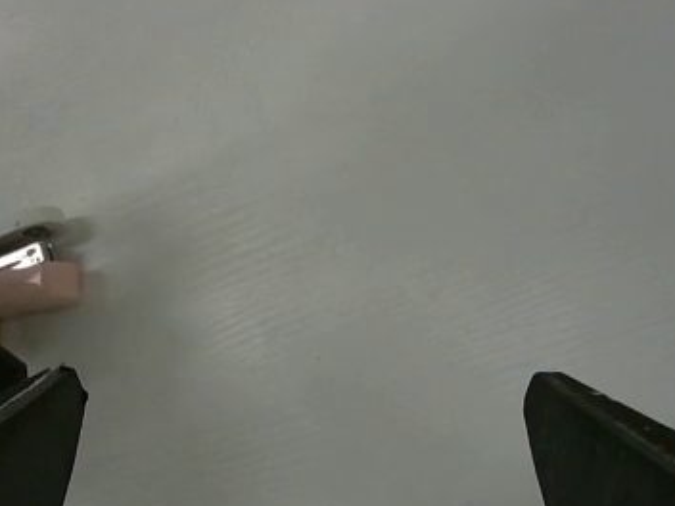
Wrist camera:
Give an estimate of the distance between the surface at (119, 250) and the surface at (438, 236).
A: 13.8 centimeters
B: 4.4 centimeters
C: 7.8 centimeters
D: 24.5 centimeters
A
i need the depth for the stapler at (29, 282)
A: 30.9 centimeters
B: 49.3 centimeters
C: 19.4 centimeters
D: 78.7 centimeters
A
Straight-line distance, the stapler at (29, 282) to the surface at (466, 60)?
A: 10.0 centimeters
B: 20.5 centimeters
B
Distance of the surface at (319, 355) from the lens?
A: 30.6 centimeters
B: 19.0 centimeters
A
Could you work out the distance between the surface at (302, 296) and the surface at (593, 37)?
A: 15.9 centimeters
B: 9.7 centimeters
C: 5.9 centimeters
A
